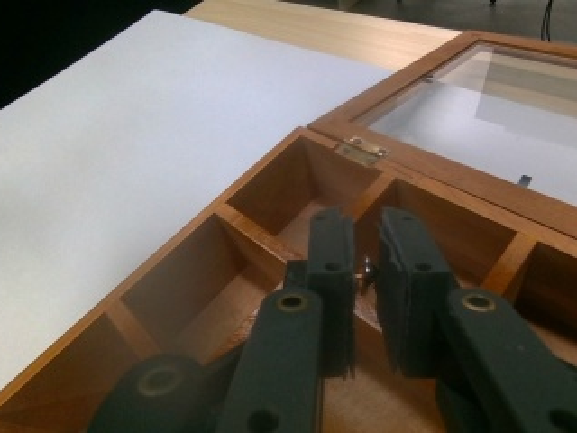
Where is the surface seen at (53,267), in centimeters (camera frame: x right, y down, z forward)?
(-15.9, 3.5, 28.2)

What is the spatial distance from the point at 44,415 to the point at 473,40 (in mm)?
350

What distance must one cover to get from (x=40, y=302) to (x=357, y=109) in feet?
0.77

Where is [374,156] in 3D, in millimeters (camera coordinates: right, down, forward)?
(42, -30, 189)

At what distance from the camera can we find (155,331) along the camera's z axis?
0.20 meters

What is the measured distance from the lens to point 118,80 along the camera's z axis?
1.423 feet

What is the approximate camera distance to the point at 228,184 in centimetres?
28.1

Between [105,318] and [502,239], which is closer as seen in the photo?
[502,239]

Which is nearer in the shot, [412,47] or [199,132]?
[199,132]

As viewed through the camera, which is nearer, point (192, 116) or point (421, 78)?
point (421, 78)

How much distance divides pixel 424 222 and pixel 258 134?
0.17 meters

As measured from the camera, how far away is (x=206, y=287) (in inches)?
8.47

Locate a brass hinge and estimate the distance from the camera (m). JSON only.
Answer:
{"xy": [359, 150], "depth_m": 0.195}

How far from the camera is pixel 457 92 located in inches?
10.30

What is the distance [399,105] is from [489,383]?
0.21m

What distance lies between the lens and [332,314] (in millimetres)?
78

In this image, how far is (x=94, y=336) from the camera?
0.584 feet

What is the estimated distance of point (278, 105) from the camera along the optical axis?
1.055 feet
